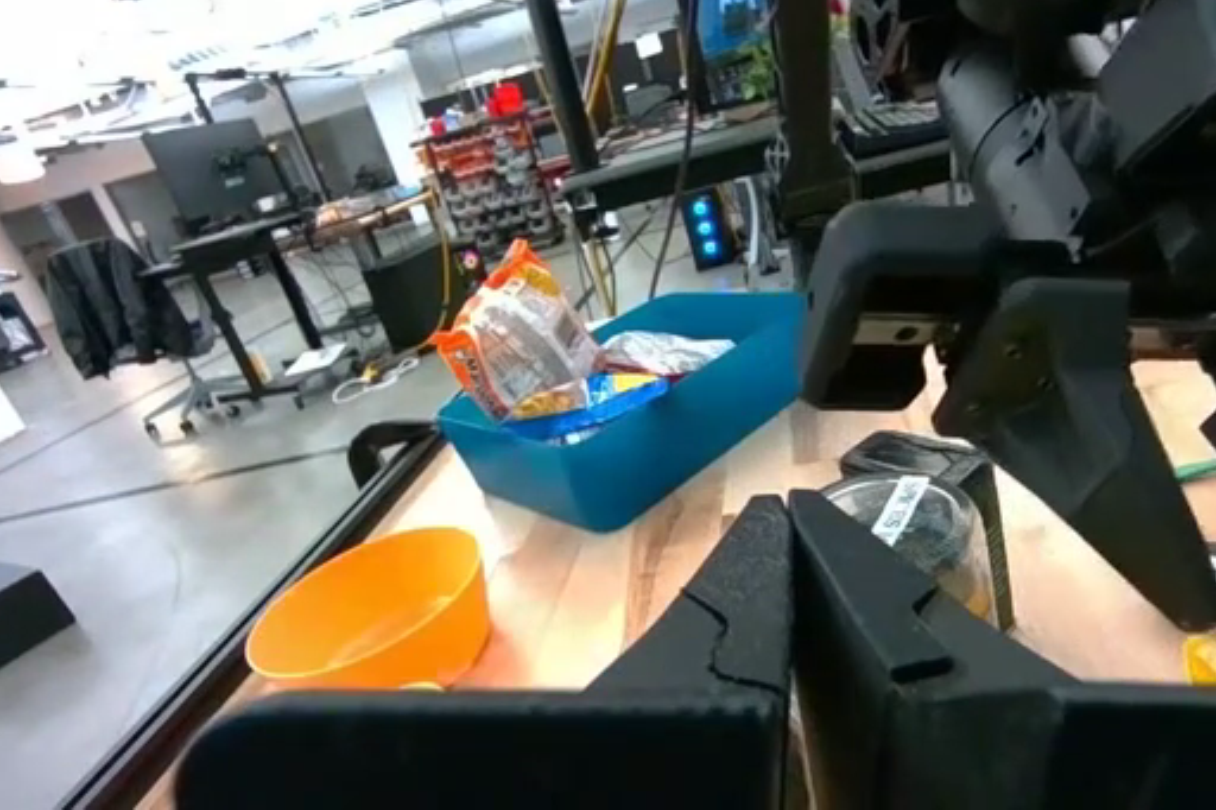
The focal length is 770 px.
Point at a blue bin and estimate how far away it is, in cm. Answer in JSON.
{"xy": [594, 481], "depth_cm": 46.6}
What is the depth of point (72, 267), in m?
3.52
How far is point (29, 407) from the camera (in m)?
5.17
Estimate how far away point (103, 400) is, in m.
5.22
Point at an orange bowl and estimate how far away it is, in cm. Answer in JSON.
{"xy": [319, 633], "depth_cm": 41.4}
